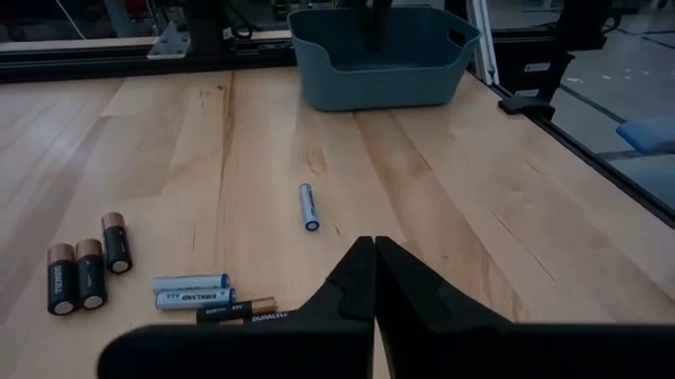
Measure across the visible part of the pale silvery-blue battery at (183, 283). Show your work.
Physical size ≈ 4.3 cm
Edge pixels: (152, 286), (228, 279)
Size in the image = √((228 − 152)² + (286 − 279)²) = 76 px
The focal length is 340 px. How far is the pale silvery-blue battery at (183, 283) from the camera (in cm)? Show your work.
Depth = focal length × physical size / size in the image = 340 × 4.3 / 76 = 19.2 cm
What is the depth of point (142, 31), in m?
2.49
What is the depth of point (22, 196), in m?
0.27
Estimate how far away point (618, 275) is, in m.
0.22
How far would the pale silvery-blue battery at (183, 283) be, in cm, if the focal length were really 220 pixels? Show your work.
Depth = focal length × physical size / size in the image = 220 × 4.3 / 76 = 12.4 cm
